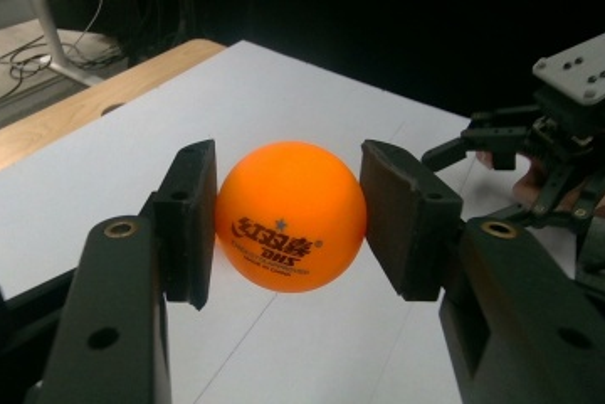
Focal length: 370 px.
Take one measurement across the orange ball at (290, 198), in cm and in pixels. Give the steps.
Actual size: about 4.4 cm
Edges: (290, 142), (290, 292)
Apparent size = 292 - 142 = 150 px
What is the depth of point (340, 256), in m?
0.104
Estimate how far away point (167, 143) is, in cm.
41.1
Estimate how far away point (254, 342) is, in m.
0.258
